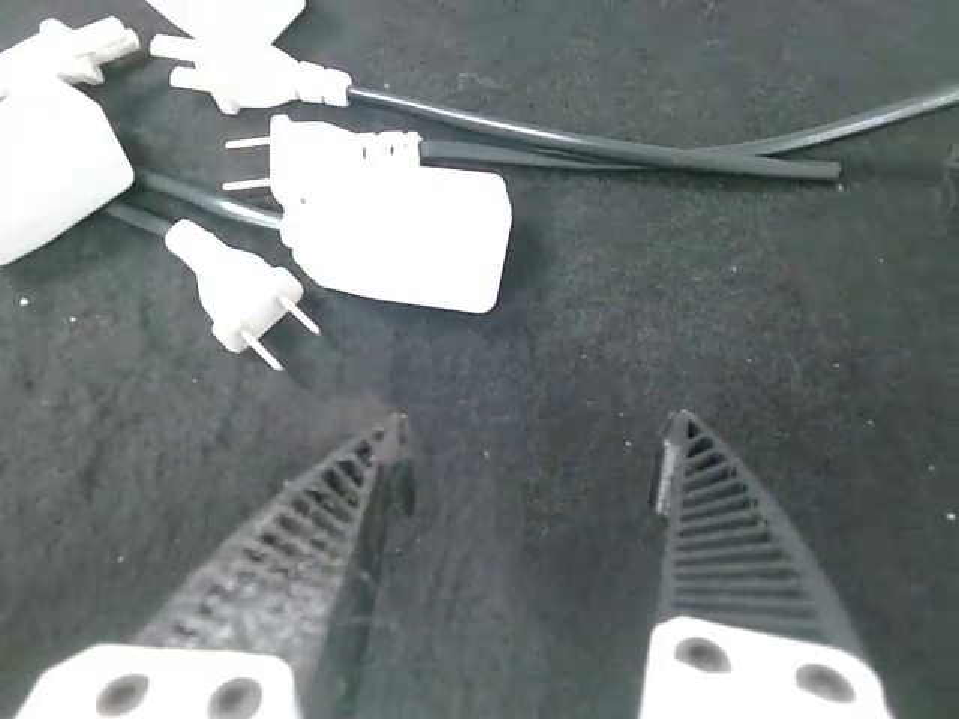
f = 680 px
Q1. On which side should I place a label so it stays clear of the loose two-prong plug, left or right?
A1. Right.

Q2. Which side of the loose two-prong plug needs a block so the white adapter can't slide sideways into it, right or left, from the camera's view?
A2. Right.

